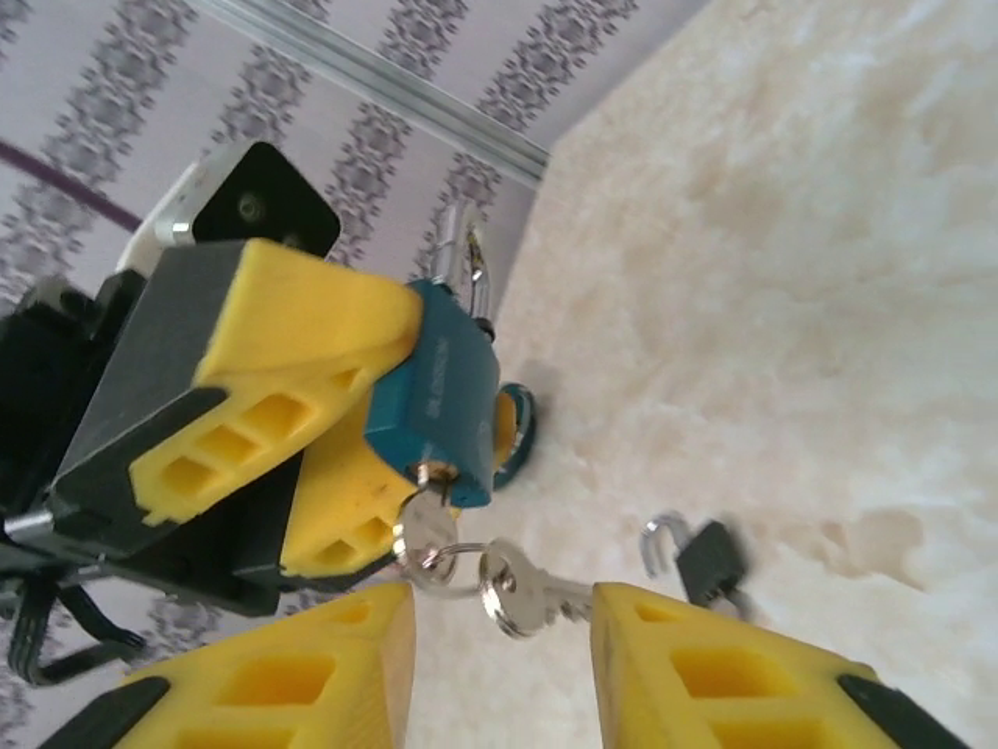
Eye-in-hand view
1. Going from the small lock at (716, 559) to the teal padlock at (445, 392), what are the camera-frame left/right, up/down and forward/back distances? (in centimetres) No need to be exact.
11 left, 8 up and 15 back
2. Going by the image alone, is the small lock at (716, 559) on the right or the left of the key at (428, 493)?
right
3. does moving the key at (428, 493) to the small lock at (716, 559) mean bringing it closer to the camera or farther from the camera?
farther
